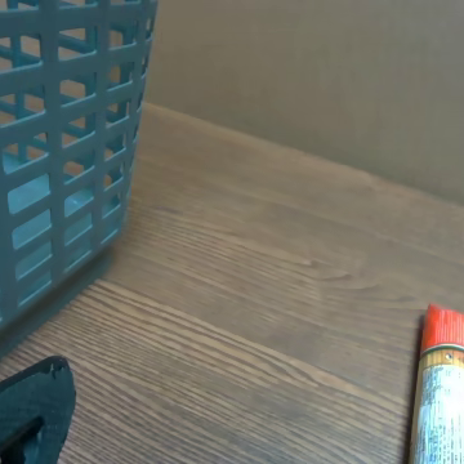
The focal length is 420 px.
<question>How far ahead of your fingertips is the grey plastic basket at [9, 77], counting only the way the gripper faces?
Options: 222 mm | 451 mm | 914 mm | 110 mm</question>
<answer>110 mm</answer>
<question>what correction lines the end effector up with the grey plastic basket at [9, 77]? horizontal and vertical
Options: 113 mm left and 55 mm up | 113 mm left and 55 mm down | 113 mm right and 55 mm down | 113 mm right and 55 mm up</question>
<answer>113 mm left and 55 mm up</answer>
